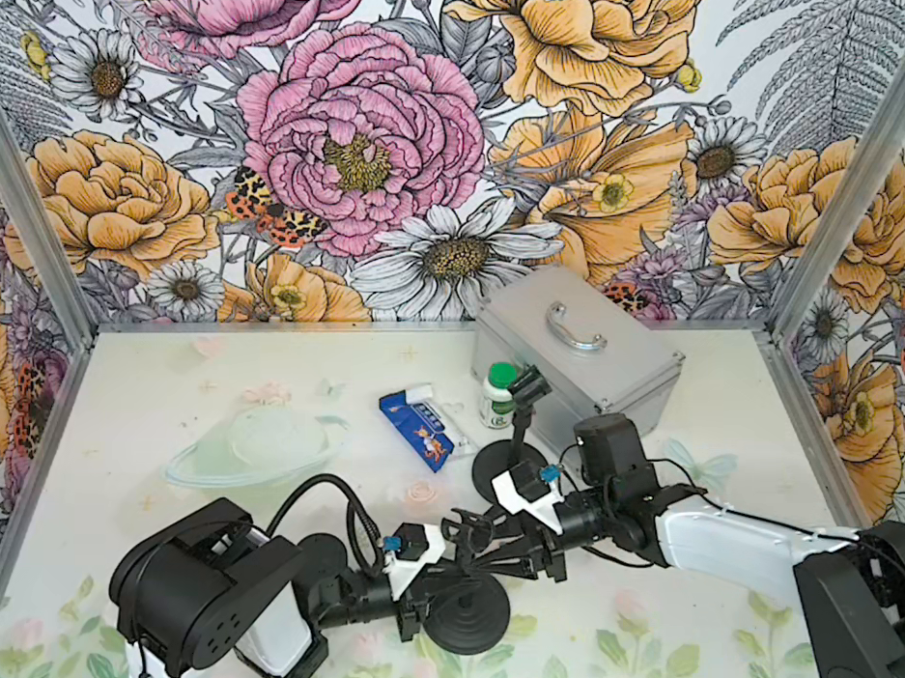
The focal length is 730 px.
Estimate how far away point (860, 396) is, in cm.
107.8
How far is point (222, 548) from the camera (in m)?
0.62
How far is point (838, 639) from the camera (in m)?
0.48
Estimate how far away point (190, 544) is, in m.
0.57
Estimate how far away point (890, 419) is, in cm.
101.2
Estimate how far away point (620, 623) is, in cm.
91.3
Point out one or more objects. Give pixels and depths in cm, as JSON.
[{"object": "blue white bandage packet", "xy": [414, 410], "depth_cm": 107.9}, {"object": "white bottle green cap", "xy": [495, 409], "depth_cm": 107.2}]
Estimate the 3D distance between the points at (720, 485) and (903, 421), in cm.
24.6
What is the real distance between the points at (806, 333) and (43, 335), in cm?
123.9
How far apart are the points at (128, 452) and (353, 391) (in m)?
0.34
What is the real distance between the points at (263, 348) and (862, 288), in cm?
92.1
